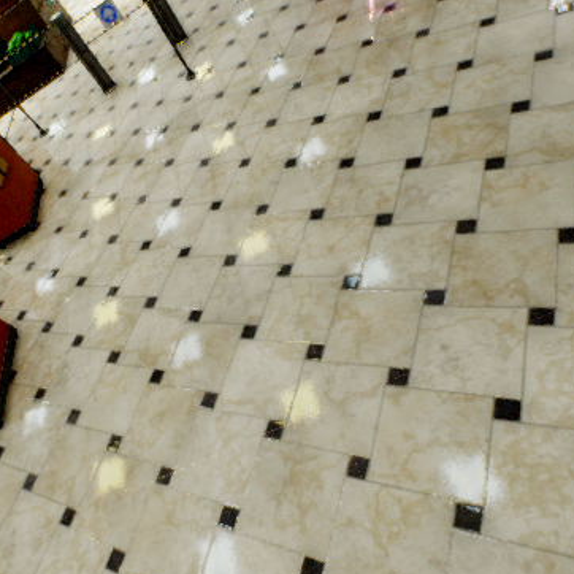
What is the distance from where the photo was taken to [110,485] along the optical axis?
260 cm

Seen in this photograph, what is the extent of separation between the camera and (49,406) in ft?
10.4

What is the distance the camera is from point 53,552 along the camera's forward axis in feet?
8.17

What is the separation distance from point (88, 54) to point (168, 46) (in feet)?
3.25

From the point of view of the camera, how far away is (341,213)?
3140mm

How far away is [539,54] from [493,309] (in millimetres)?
1814

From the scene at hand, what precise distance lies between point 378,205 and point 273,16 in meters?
3.28

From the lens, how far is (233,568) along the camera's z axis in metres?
2.12

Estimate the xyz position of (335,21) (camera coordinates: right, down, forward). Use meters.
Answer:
(0.39, -2.36, 4.63)

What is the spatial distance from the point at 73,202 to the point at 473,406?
4.07 metres

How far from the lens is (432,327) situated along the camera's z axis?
2.45 meters

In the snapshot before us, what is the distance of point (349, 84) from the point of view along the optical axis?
3933mm

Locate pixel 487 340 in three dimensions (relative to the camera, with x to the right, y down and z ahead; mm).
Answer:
(834, 228, 2315)

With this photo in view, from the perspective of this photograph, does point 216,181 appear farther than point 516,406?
Yes

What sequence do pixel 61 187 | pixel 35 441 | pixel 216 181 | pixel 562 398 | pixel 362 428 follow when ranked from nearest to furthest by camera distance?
pixel 562 398 < pixel 362 428 < pixel 35 441 < pixel 216 181 < pixel 61 187

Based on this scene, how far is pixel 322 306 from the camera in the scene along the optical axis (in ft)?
9.08

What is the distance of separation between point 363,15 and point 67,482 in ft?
14.1

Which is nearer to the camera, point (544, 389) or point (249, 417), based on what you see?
point (544, 389)

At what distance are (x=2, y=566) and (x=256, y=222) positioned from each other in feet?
8.24

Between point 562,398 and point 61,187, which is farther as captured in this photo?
point 61,187

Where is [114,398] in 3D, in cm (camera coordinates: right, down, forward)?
(-106, 68, 297)

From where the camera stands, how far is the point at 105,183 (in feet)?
15.4

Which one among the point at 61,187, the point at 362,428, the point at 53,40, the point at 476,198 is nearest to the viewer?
the point at 362,428
